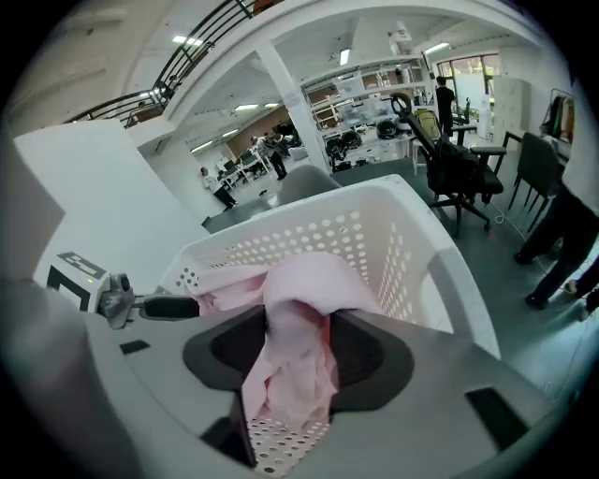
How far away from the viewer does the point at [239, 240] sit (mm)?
That's 168 millimeters.
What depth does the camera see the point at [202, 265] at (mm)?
Roughly 240 millimeters.
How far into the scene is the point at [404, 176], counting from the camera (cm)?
153.3 centimeters, roughly.
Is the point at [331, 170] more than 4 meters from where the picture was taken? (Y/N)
N.
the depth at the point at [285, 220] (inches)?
That's 6.4 inches.
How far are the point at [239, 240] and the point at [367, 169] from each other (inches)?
95.4 inches or so.
